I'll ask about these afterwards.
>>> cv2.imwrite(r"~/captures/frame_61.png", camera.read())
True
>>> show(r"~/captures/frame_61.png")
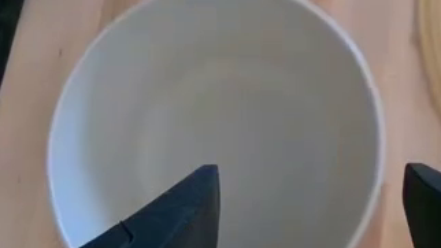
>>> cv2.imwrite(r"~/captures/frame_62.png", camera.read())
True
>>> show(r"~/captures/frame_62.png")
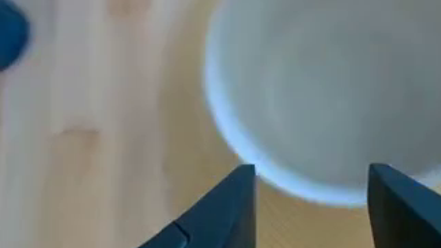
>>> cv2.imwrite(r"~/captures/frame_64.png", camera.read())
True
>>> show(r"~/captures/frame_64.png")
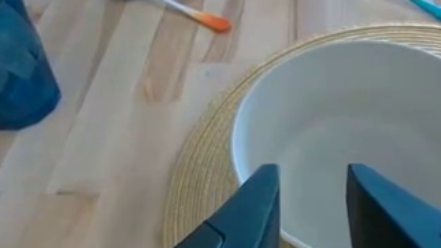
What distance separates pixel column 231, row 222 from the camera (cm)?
7.5 cm.
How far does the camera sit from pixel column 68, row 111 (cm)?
40.4 cm.
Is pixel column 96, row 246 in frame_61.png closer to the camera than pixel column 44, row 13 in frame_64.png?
Yes.
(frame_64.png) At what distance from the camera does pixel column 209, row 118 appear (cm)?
37.4 cm.
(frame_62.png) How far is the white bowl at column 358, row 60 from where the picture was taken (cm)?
29.8 cm.
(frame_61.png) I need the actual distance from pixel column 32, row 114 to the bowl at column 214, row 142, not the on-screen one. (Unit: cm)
13.4 cm.
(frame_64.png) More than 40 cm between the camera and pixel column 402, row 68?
No.
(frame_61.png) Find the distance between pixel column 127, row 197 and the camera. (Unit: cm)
28.9 cm.
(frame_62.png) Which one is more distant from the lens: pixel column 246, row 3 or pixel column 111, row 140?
Pixel column 111, row 140.
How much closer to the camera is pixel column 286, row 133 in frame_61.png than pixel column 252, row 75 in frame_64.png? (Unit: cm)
13.0 cm.
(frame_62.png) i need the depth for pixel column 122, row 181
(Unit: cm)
33.7 cm.
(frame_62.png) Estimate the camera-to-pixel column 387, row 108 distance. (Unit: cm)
28.5 cm.
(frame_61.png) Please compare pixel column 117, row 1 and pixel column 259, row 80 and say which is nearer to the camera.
Pixel column 259, row 80.
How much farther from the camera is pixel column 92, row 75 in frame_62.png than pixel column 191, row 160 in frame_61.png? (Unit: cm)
8.2 cm.
